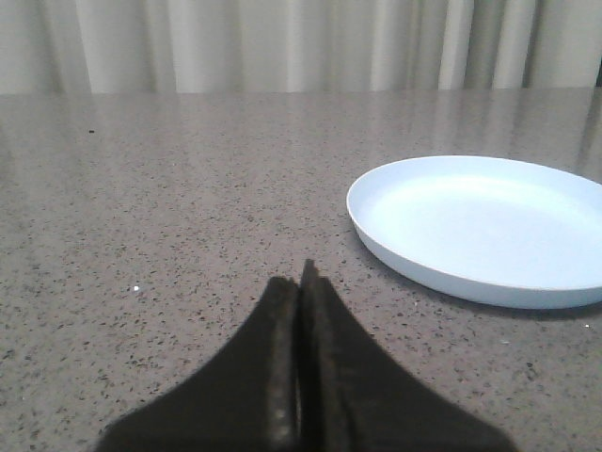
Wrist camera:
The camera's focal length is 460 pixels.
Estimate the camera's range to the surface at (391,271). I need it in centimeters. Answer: The depth is 26.8 centimeters.
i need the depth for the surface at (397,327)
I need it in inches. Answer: It's about 8.9 inches away.
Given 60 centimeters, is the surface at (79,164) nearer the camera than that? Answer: yep
